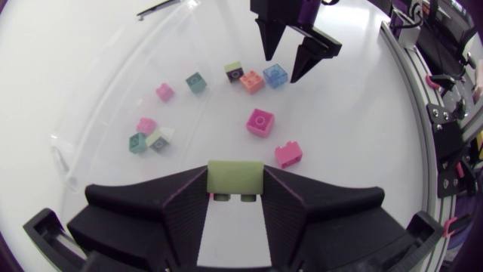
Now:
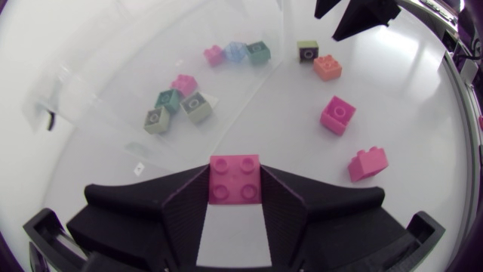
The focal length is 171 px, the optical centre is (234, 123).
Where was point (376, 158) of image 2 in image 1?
[291, 150]
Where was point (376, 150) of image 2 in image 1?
[290, 144]
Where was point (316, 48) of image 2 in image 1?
[240, 68]
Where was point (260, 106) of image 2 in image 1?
[204, 128]
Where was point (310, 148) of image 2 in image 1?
[243, 152]
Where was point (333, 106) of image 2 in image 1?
[254, 117]
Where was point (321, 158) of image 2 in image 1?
[252, 157]
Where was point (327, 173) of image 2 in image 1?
hidden
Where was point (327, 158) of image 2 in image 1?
[257, 156]
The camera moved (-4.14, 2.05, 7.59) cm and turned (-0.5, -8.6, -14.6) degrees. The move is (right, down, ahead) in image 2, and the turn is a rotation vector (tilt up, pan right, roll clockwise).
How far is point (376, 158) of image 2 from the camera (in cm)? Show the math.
Same point in image 1: (291, 150)
Lens distortion: too large to triangulate
Depth by eye ≈ 11.2 cm
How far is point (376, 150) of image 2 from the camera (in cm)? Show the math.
Same point in image 1: (290, 144)
Lens distortion: too large to triangulate
Depth by eye ≈ 11.5 cm
